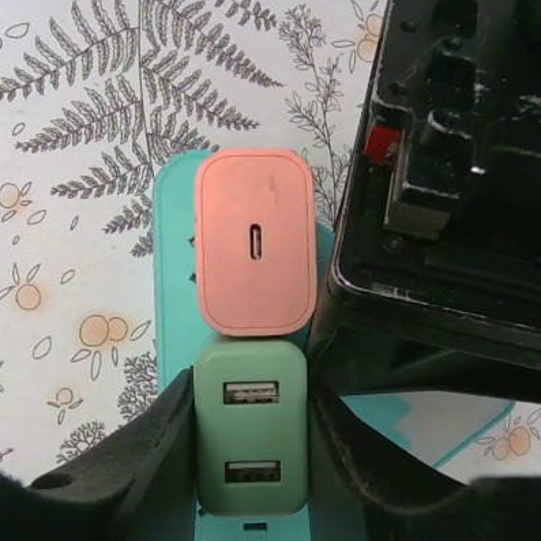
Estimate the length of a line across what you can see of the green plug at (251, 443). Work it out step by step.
True size: about 4.0 cm
Edges: (250, 339), (252, 515)
Size in the image = sqrt((252 - 250)^2 + (515 - 339)^2) = 176 px
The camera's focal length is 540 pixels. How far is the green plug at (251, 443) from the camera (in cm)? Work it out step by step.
Distance from the camera = focal length * true size / size in the image = 540 * 4.0 / 176 = 12.3 cm
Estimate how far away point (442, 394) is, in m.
0.169
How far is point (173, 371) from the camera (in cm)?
16.1
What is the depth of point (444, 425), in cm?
17.0
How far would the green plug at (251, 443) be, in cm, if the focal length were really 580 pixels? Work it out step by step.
Distance from the camera = focal length * true size / size in the image = 580 * 4.0 / 176 = 13.2 cm
